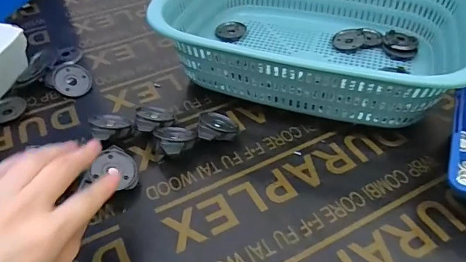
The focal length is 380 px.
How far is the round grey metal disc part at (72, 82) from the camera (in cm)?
46.1
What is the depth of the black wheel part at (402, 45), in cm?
48.7
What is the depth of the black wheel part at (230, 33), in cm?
52.8
